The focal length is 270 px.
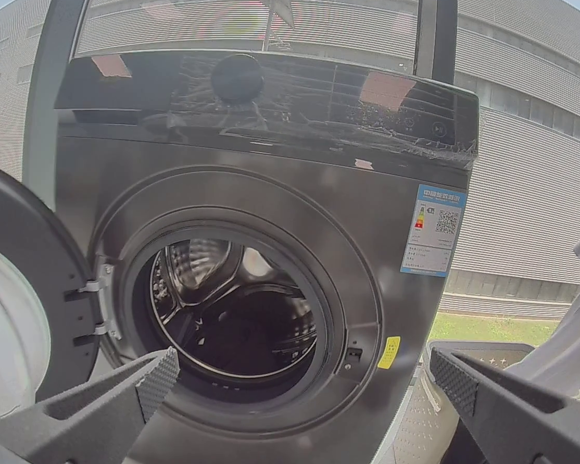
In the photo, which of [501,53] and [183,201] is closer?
[183,201]

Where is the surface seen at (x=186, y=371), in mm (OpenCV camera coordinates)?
(-185, 249, 440)

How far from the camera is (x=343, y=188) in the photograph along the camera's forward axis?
1.017 feet

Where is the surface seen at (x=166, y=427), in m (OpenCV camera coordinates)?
(-0.243, 0.386, 0.443)

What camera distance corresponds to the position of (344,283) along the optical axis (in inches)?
13.52

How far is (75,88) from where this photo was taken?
301mm

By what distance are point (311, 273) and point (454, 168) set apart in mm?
219

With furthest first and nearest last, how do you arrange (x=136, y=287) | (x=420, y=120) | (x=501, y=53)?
(x=501, y=53) > (x=136, y=287) > (x=420, y=120)

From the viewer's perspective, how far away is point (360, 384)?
376mm

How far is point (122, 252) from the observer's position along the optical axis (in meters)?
0.360

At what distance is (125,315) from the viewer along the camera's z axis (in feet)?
1.264

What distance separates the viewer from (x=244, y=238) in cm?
34.1

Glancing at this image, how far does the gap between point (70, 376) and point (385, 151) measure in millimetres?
529

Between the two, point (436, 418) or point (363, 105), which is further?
point (436, 418)

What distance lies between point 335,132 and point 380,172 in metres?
0.071

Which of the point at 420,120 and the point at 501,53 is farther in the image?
the point at 501,53

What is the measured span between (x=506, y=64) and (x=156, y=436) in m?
1.469

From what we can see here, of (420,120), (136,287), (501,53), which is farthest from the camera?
(501,53)

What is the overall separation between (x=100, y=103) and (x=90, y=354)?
367 millimetres

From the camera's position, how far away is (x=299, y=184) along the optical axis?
314mm

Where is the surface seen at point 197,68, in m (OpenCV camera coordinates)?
(-0.113, -0.195, 0.284)

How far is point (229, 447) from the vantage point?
433 millimetres

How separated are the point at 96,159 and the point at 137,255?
14.8 cm
